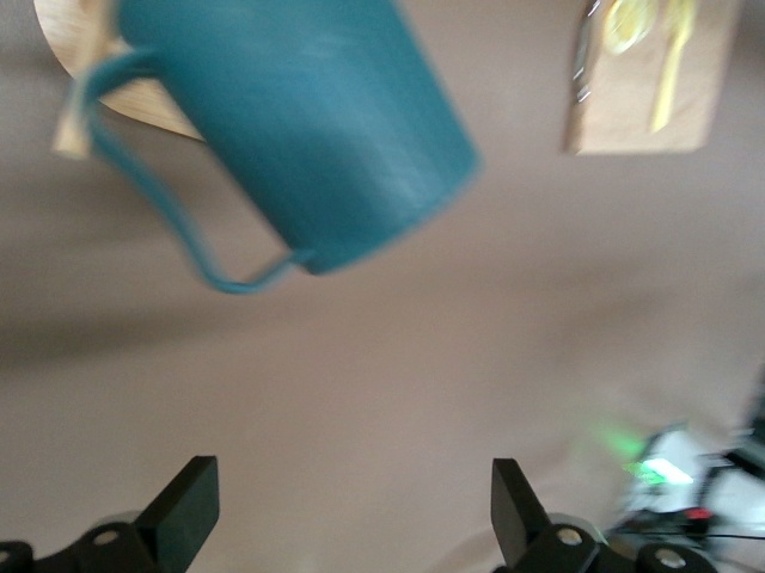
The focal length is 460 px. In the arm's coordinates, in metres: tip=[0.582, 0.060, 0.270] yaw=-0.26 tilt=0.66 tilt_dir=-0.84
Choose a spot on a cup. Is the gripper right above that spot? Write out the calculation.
Cup: pixel (300, 131)
Spot straight below the gripper: (188, 254)
Offset right in the picture ≈ 0.012 m
Offset up in the picture ≈ 0.109 m
Picture right, in the arm's axes = (cos(yaw), sin(yaw)) = (cos(-0.26), sin(-0.26)) = (0.966, -0.257)
Picture up, in the arm's axes = (-sin(yaw), cos(yaw)) = (0.257, 0.966)
Move = offset right · picture right + offset up · picture up = 0.012 · (0.966, -0.257) + 0.109 · (0.257, 0.966) = (0.040, 0.102) m
Target = tip + move = (0.582, 0.060) + (0.040, 0.102) = (0.622, 0.162) m
Distance to move = √(0.040² + 0.102²) = 0.110 m
Lined up (within 0.02 m)? 0.110 ≥ 0.02, so no
